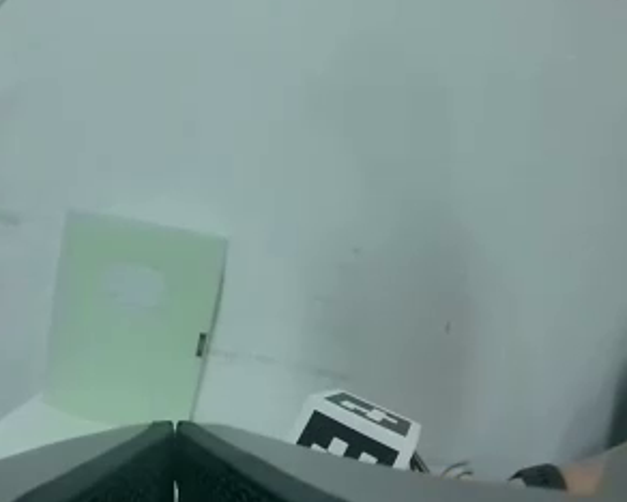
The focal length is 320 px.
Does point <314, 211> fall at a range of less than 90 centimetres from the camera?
Yes.
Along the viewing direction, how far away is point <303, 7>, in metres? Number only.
0.559
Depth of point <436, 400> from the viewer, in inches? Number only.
23.6
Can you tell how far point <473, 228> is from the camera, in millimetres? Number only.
623
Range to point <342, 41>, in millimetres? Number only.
574
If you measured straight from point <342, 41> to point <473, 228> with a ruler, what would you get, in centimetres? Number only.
40.2
